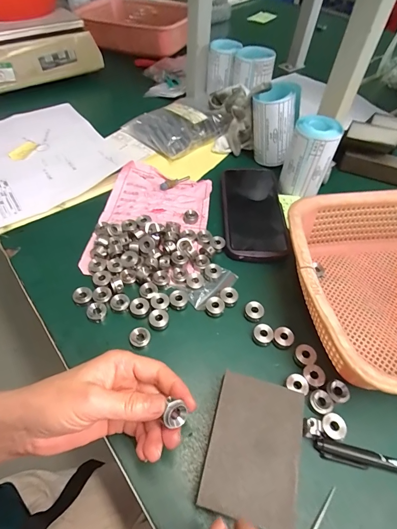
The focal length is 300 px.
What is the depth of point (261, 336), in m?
0.300
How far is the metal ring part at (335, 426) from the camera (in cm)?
25.5
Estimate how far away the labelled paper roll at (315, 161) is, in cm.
41.7
